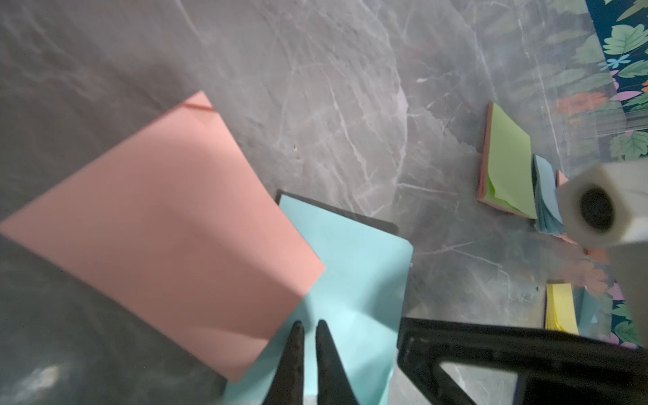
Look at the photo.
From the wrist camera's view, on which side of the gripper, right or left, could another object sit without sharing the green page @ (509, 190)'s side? left
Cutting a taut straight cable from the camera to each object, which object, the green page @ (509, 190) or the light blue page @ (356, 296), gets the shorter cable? the light blue page
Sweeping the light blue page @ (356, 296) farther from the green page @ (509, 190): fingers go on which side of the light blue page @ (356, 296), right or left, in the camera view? right
